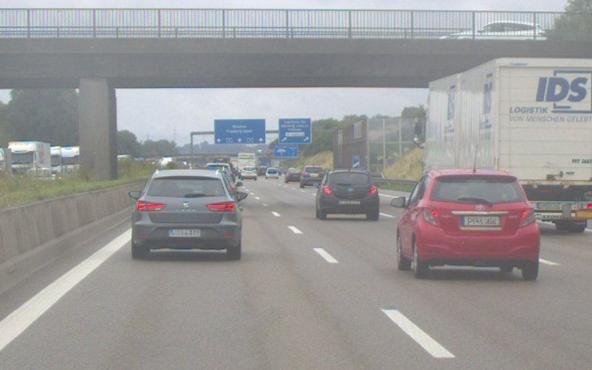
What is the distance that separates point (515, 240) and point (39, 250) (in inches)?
241

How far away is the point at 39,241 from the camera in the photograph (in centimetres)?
2976

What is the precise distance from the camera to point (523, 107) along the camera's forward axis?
51.0 meters

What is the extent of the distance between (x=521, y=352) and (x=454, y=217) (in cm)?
993

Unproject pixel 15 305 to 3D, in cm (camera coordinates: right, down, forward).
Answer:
(-308, 131, 2523)

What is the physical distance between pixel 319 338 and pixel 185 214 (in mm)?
13197

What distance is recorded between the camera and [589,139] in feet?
167

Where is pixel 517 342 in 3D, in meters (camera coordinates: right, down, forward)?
(1.98, 1.39, 20.57)

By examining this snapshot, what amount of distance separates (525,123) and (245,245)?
59.6 ft

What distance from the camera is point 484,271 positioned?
30064mm

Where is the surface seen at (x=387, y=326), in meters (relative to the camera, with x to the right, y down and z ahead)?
(0.90, 1.37, 22.57)

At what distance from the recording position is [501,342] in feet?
67.5

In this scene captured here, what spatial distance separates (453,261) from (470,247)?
28 cm

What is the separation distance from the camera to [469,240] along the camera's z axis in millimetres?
29256

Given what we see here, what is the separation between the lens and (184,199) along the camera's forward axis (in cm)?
3387

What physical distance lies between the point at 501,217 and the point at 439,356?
412 inches

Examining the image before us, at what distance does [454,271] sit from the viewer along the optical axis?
29.4m

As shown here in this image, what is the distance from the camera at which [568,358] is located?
745 inches
